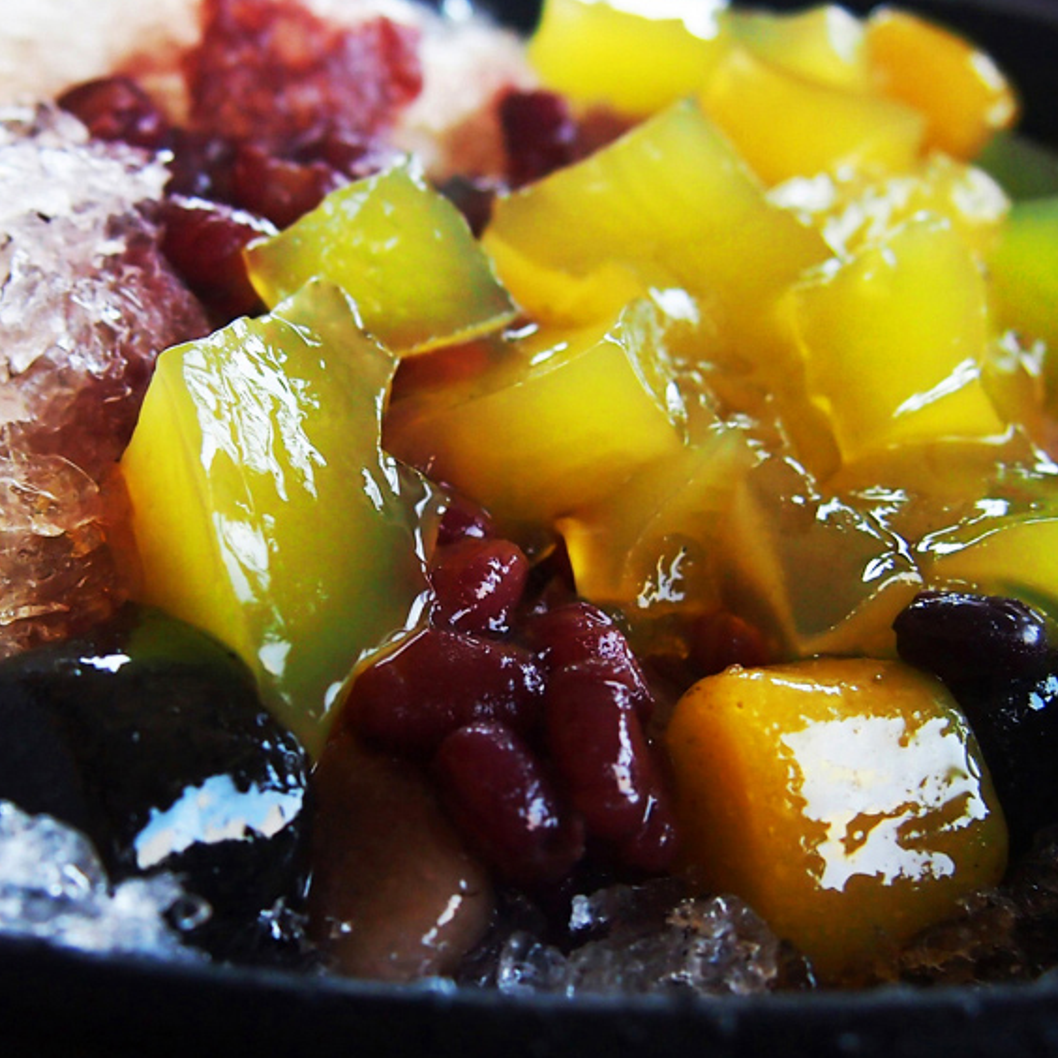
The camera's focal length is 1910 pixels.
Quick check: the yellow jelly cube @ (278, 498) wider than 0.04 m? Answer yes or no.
No
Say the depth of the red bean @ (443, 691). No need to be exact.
0.11 m
